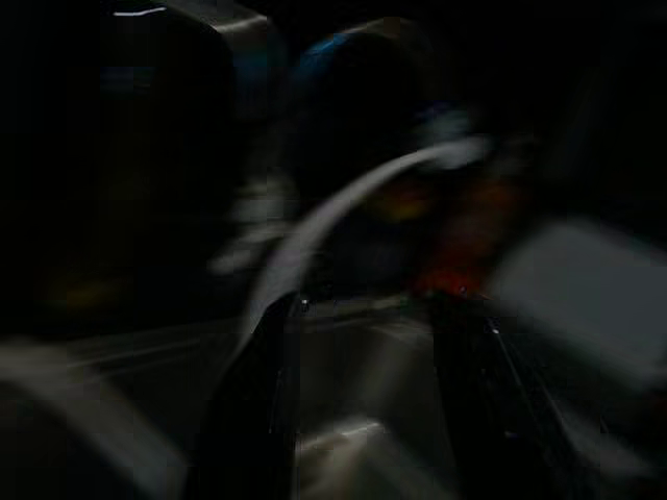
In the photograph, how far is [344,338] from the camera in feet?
1.797

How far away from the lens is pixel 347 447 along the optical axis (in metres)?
0.580

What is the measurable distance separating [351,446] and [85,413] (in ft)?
1.242

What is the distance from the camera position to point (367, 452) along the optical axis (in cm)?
58.0

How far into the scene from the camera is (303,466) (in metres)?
0.543

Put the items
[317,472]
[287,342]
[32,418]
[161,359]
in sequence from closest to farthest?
[287,342] < [32,418] < [161,359] < [317,472]

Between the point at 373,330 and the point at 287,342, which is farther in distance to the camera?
the point at 373,330

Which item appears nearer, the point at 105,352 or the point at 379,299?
the point at 105,352

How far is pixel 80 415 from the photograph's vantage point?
296mm

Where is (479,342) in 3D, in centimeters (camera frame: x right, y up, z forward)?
(2.7, -1.7, 7.9)

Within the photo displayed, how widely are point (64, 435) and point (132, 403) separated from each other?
0.182 feet

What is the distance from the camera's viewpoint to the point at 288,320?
0.293 feet

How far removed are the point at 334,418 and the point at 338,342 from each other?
0.127 m

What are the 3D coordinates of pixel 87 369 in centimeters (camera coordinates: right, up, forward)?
(-18.3, -8.8, 31.0)

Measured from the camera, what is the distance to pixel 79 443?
0.974 feet

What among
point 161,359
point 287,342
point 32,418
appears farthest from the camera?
point 161,359

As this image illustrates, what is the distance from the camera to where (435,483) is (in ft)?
1.820

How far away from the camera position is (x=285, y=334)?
84 millimetres

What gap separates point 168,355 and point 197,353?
0.094 ft

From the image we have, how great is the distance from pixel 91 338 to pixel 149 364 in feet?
0.166

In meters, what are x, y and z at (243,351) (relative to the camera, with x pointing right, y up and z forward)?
(-0.018, -0.020, 0.083)

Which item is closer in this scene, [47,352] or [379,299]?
[47,352]

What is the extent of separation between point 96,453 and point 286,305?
30.1 centimetres
